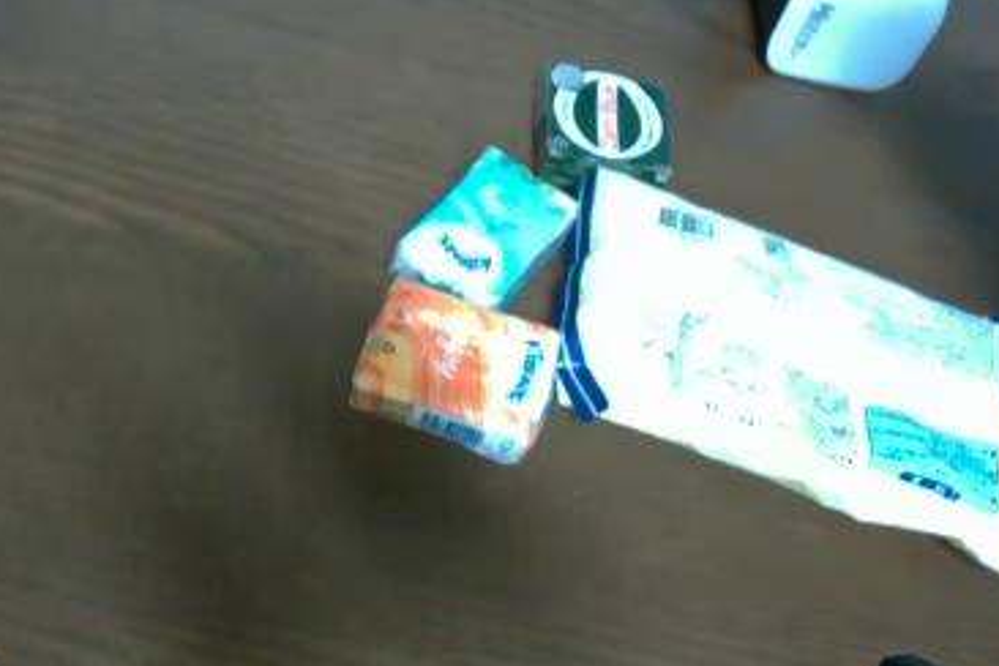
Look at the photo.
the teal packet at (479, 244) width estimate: 4.8 cm
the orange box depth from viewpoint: 34.4 cm
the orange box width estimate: 7.3 cm
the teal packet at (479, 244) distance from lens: 37.0 cm
